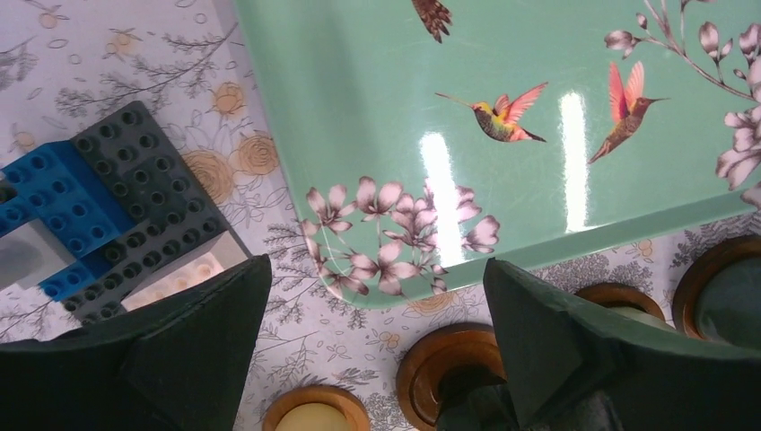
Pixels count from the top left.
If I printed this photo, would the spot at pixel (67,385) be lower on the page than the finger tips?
yes
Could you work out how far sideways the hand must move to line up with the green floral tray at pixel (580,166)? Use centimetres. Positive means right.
14.6
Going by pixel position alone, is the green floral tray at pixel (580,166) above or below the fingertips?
above
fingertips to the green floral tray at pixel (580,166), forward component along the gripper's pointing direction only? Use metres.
0.128
